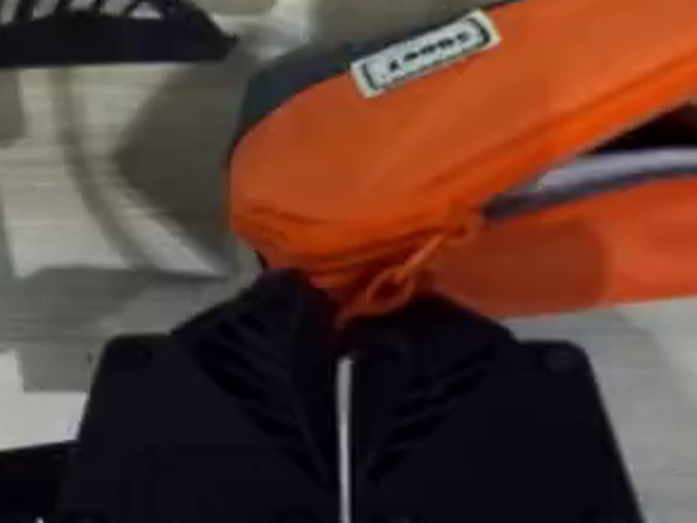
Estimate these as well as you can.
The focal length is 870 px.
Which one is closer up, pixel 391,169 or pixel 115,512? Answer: pixel 115,512
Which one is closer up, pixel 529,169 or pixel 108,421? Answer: pixel 108,421
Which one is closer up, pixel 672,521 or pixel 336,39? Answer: pixel 336,39
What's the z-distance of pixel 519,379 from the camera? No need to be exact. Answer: 14 cm
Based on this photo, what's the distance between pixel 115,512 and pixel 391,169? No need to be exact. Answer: 11 cm
